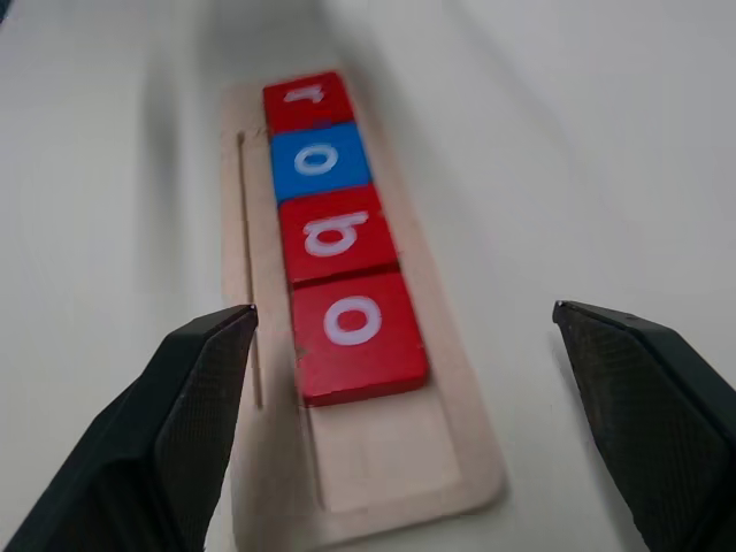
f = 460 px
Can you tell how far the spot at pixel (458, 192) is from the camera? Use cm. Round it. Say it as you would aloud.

fifteen centimetres

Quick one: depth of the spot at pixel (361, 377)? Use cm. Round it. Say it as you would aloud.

eleven centimetres

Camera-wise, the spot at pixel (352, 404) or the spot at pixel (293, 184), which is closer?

the spot at pixel (352, 404)

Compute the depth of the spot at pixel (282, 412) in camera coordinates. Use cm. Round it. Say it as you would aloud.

eleven centimetres

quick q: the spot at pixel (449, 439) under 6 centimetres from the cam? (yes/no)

no

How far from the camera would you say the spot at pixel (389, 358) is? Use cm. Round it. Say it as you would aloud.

eleven centimetres

